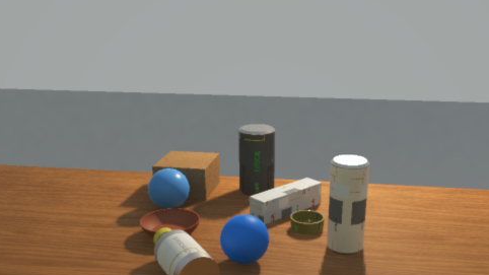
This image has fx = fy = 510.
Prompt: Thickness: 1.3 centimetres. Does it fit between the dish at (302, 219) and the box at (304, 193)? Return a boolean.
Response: true

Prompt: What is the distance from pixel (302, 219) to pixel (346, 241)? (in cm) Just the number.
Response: 13.0

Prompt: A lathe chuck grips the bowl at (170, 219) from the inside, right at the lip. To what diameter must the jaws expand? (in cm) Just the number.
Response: 8.7

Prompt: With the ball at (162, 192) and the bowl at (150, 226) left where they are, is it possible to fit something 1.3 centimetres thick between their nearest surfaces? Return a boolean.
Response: true

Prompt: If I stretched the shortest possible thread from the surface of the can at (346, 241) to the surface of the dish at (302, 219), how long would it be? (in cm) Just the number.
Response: 3.1

